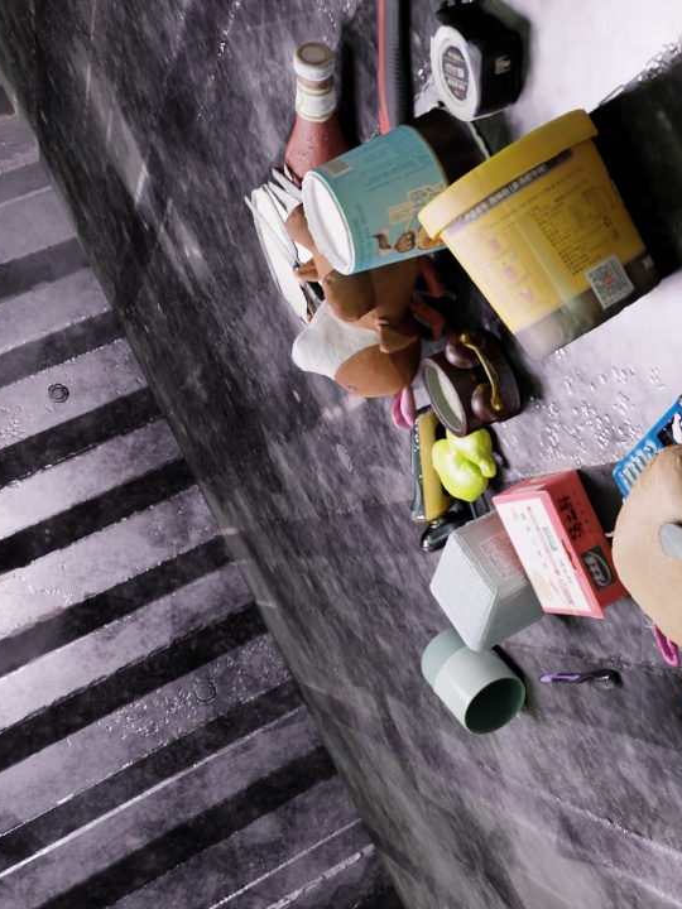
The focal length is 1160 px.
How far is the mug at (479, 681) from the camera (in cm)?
133.0
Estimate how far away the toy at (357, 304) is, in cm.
98.4
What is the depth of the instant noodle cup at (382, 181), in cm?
86.1
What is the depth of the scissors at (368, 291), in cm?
102.8
